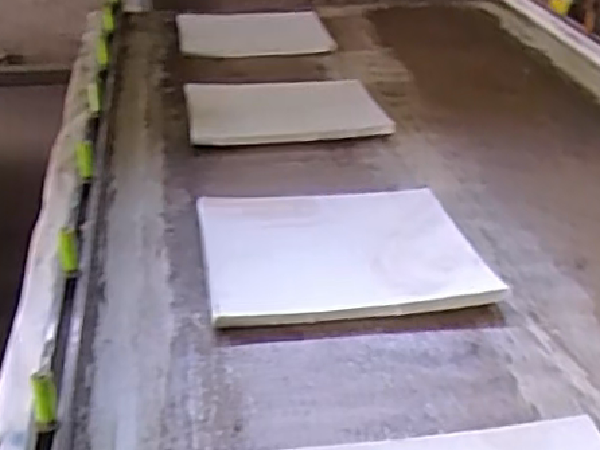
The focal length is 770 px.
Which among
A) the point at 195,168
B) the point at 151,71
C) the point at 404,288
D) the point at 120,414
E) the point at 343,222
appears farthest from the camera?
the point at 151,71

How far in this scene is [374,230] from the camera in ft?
2.660

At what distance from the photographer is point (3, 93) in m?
1.746

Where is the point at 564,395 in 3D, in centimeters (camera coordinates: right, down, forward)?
(21.6, 13.9, 62.9)

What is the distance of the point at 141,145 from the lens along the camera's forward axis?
103.5cm

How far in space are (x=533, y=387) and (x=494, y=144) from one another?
1.546 feet

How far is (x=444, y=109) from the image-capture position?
45.89 inches

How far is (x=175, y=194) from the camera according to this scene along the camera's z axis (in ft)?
2.885

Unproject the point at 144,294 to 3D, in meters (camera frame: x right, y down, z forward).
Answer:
(-0.147, 0.066, 0.730)

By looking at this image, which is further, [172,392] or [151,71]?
[151,71]

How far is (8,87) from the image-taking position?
1.740 m

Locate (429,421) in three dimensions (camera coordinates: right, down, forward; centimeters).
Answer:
(10.1, 15.3, 59.9)

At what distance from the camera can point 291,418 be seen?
0.592 meters

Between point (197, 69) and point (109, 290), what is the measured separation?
632mm

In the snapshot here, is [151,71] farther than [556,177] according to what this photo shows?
Yes

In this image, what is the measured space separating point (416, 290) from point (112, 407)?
0.299 meters

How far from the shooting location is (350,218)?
829 mm

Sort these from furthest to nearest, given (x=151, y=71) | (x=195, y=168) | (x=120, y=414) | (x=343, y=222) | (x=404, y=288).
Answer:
(x=151, y=71) > (x=195, y=168) > (x=343, y=222) > (x=404, y=288) > (x=120, y=414)

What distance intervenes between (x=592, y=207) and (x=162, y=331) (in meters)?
0.516

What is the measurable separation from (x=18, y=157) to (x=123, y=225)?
1054mm

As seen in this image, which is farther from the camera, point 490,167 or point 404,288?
point 490,167

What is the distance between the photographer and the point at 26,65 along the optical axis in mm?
1730

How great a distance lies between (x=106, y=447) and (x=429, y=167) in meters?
0.569
